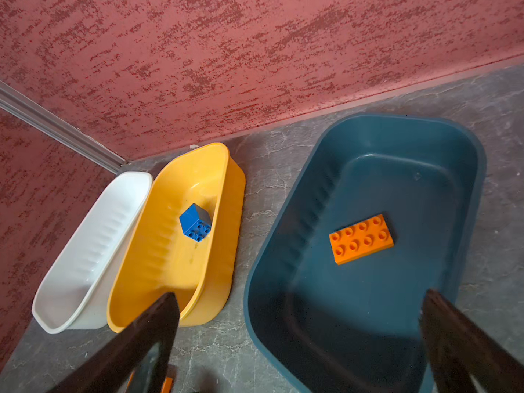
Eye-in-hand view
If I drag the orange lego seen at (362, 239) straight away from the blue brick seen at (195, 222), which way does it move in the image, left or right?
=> right
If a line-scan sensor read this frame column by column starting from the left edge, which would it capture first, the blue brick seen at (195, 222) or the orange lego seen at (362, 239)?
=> the blue brick
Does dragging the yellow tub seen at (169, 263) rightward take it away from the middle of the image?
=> no
